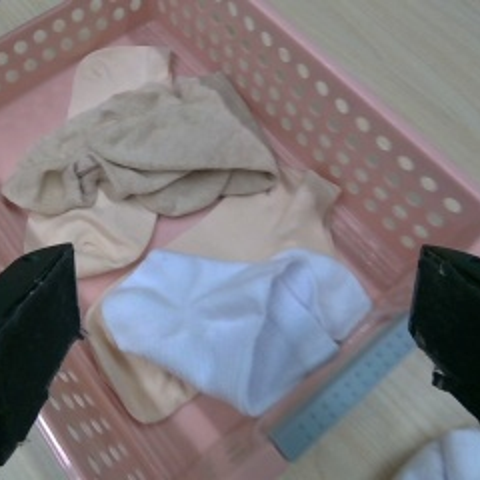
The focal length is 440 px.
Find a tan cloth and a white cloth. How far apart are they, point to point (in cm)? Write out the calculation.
Tan cloth: at (165, 145), depth: about 27.2 cm
White cloth: at (239, 325), depth: about 22.5 cm
Offset in the image plane: about 11.2 cm
Depth offset = 27.2 - 22.5 = 4.7 cm
Distance = sqrt(offset in the image plane^2 + depth offset^2) = sqrt(11.2^2 + 4.7^2) = 12.1 cm
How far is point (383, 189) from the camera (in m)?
0.246
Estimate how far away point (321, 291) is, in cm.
24.5
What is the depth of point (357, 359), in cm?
17.7
